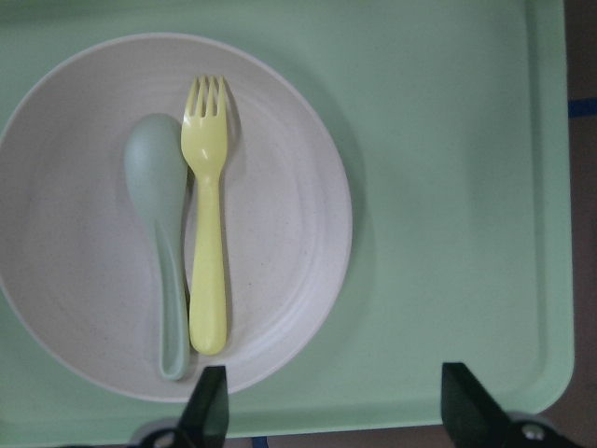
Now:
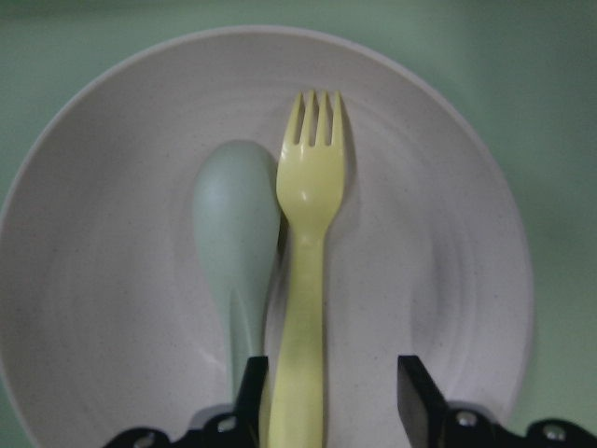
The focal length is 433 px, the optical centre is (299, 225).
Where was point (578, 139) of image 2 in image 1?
[396, 105]
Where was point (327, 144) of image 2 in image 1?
[214, 114]
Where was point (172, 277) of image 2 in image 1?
[115, 214]
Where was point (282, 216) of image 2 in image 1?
[188, 166]
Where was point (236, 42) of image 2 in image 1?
[143, 46]
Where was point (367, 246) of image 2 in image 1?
[252, 186]
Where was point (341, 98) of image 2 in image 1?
[225, 81]
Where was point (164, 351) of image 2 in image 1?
[114, 266]
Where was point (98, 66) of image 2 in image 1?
[49, 62]
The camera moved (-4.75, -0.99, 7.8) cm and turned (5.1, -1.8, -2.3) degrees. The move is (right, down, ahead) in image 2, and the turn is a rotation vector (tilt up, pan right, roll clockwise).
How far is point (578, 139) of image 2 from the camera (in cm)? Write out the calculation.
In image 1: (396, 105)
Lens distortion: small
Without the rotation = (396, 105) rotated by (-5.1, 1.8, 2.3) degrees = (412, 149)
Parallax in x = 412 - 578 = -166 px
Pixels from centre = 412 - 299 = 113 px
Depth = (focal length * move right - pixels from centre * move ahead) / parallax = (433 * (-4.75) - 113 * 7.8) / (-166) = (-2056.75 - 881.4) / (-166) = -2938.15 / (-166) = 17.7 cm
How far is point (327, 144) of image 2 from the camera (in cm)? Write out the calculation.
In image 1: (214, 114)
Lens distortion: small
Without the rotation = (214, 114) rotated by (-5.1, 1.8, 2.3) degrees = (233, 152)
Parallax in x = 233 - 327 = -94 px
Pixels from centre = 233 - 299 = -66 px
Depth = (focal length * move right - pixels from centre * move ahead) / parallax = (433 * (-4.75) - (-66) * 7.8) / (-94) = (-2056.75 - (-514.8)) / (-94) = -1541.95 / (-94) = 16.4 cm
